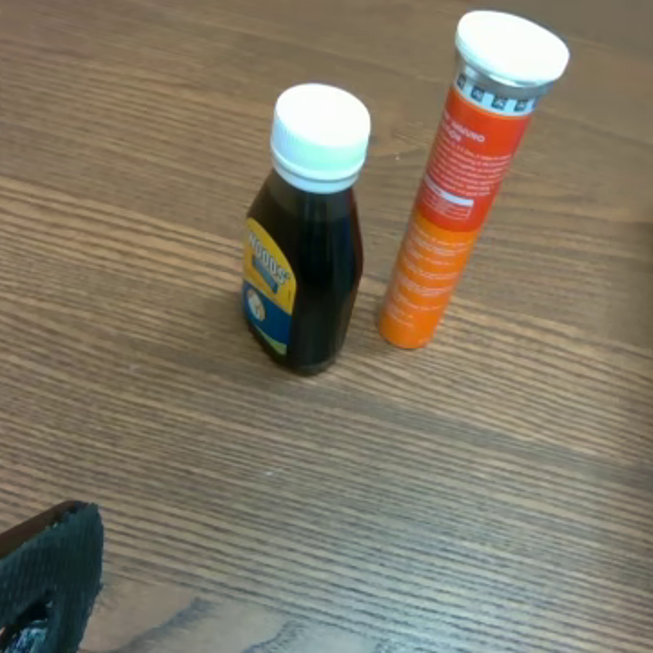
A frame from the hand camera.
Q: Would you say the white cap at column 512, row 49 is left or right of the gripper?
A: right
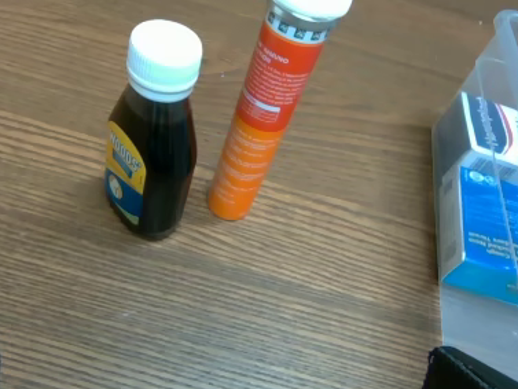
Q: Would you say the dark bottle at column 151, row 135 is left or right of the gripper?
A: left
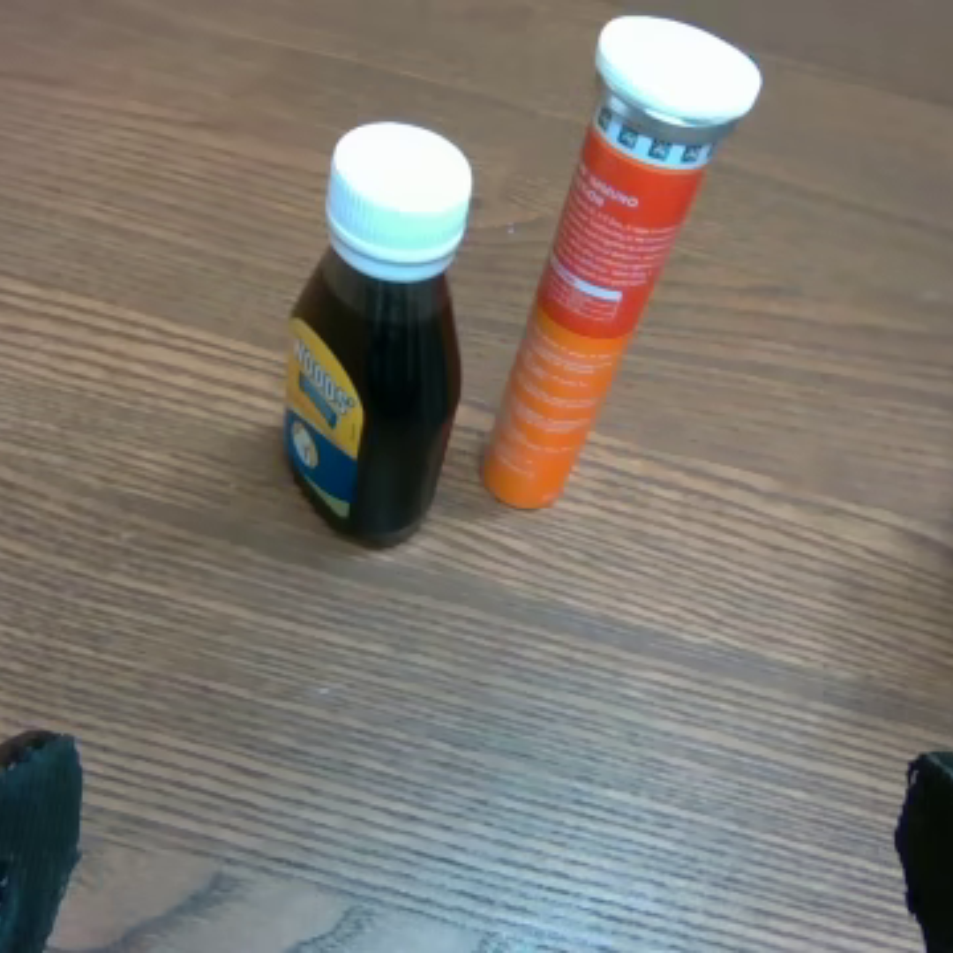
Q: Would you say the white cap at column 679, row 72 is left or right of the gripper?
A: right
